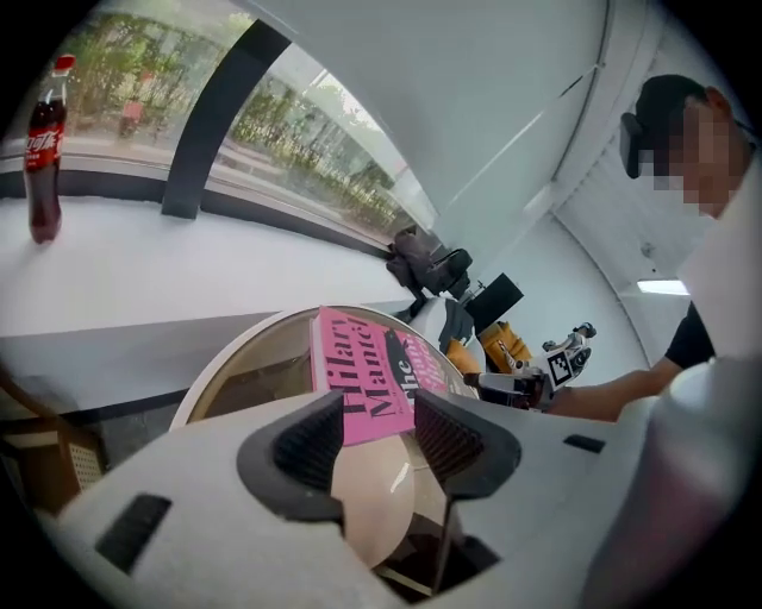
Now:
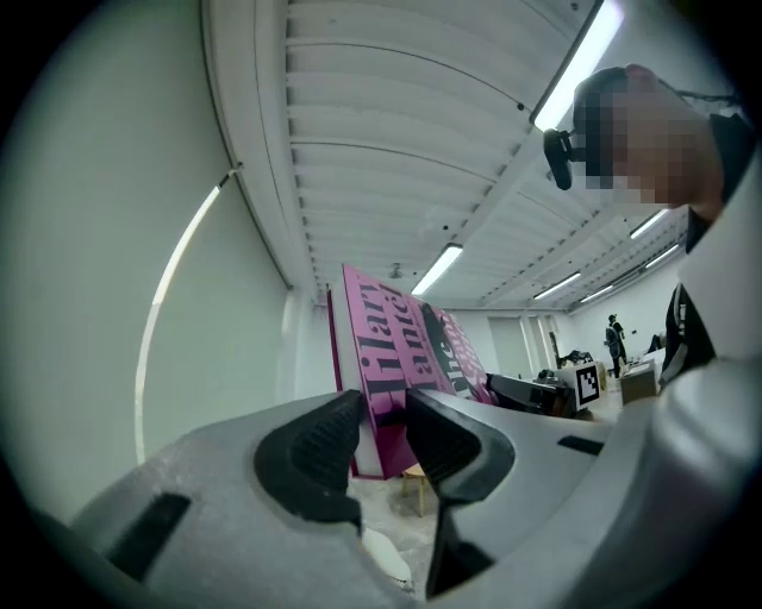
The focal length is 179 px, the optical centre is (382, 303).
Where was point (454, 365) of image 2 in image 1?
[410, 379]
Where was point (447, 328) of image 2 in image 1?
[409, 349]
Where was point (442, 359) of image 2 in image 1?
[398, 374]
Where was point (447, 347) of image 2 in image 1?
[405, 365]
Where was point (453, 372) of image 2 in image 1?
[407, 384]
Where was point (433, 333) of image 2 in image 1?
[394, 354]
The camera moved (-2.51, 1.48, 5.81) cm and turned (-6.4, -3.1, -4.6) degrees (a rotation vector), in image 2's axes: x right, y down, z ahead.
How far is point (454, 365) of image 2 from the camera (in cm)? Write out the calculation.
In image 1: (410, 379)
Lens distortion: small
With the camera's turn undone = (410, 379) rotated by (6.4, 3.1, 4.6) degrees = (413, 359)
Parallax in x = 413 − 454 = -41 px
Pixels from centre = 413 − 382 = 31 px
Depth = (focal length × move right − pixels from centre × move ahead) / parallax = (179 × (-2.51) − 31 × 5.81) / (-41) = (-449.29 − 180.11) / (-41) = -629.4 / (-41) = 15.4 cm
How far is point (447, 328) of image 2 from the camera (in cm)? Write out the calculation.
In image 1: (409, 349)
Lens distortion: small
With the camera's turn undone = (409, 349) rotated by (6.4, 3.1, 4.6) degrees = (415, 331)
Parallax in x = 415 − 447 = -32 px
Pixels from centre = 415 − 382 = 33 px
Depth = (focal length × move right − pixels from centre × move ahead) / parallax = (179 × (-2.51) − 33 × 5.81) / (-32) = (-449.29 − 191.73) / (-32) = -641.02 / (-32) = 20.0 cm
